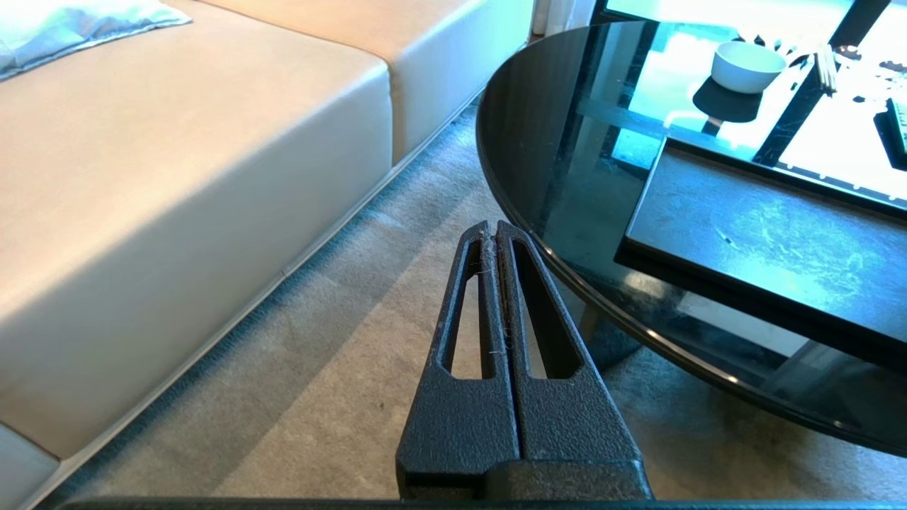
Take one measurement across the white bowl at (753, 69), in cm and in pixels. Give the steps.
Physical span ≈ 10.6 cm
Edge pixels: (714, 60), (777, 75)
Span in the image = √((777 − 714)² + (75 − 60)²) = 65 px
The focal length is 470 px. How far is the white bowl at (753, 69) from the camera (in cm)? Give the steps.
Depth = focal length × physical span / span in the image = 470 × 10.6 / 65 = 76.6 cm
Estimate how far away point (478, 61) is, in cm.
132.2
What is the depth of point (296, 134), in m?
0.746
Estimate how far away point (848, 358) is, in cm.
45.5
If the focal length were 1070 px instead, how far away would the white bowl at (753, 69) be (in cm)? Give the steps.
Depth = focal length × physical span / span in the image = 1070 × 10.6 / 65 = 174.5 cm
